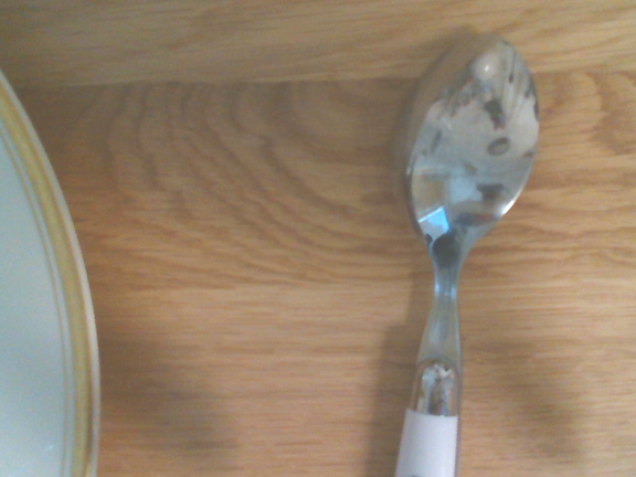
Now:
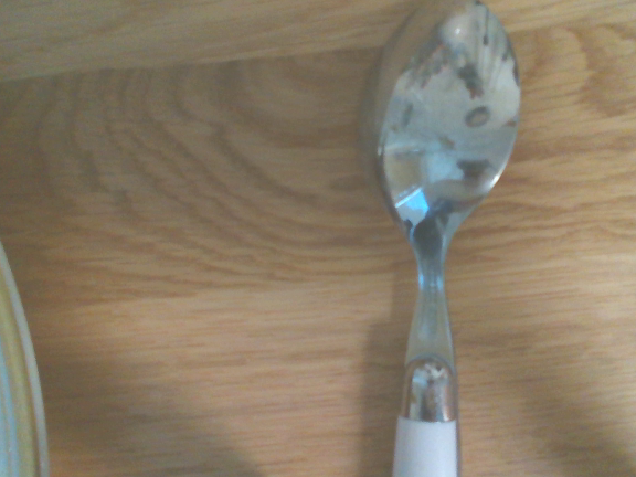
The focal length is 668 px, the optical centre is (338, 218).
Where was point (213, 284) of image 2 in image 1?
[251, 279]
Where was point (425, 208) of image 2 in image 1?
[445, 224]
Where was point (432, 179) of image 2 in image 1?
[454, 199]
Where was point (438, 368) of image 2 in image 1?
[446, 368]
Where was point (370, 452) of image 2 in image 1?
[380, 439]
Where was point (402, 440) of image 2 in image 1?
[410, 430]
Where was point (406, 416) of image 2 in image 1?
[414, 409]
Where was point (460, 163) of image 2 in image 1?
[480, 187]
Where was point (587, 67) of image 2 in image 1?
[601, 109]
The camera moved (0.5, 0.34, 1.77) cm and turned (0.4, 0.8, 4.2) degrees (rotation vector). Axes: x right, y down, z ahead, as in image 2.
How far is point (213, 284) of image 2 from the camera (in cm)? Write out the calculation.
In image 1: (251, 279)
Lens distortion: small
Without the rotation = (251, 279) rotated by (-0.4, -0.8, -4.2) degrees = (246, 290)
Shift in x = 246 - 213 = 33 px
Pixels from centre = 246 - 338 = -92 px
Depth = (focal length * move right - pixels from centre * move ahead) / shift = (668 * 0.5 - (-92) * 1.77) / 33 = (334 - (-162.84)) / 33 = 496.84 / 33 = 15.1 cm
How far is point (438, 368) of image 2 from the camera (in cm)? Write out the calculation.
In image 1: (446, 368)
Lens distortion: small
Without the rotation = (446, 368) rotated by (-0.4, -0.8, -4.2) degrees = (447, 365)
Shift in x = 447 - 438 = 9 px, too small to triangulate
Depth ≈ 13.9 cm
